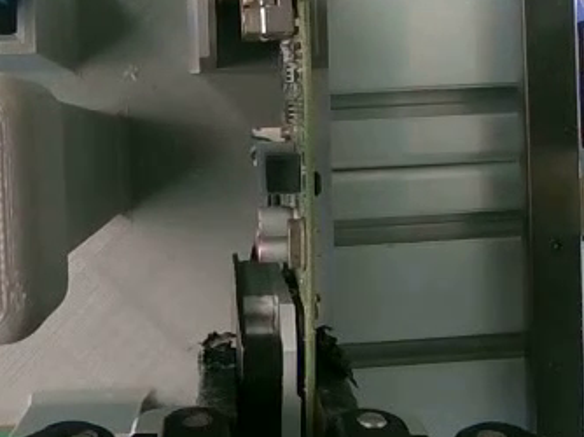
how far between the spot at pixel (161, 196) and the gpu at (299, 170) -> About 8 centimeters apart.
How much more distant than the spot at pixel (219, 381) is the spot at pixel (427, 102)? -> Looks like 9 centimeters.
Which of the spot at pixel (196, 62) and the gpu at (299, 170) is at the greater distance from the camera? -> The farther one is the spot at pixel (196, 62).
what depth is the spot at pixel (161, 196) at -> Its depth is about 21 centimeters.
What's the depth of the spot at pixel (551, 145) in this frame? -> Approximately 21 centimeters.
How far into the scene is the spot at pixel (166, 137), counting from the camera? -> It's about 21 centimeters away.
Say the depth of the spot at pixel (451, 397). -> Somewhere near 23 centimeters.
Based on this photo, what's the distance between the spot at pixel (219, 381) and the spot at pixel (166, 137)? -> Straight line: 10 centimeters.
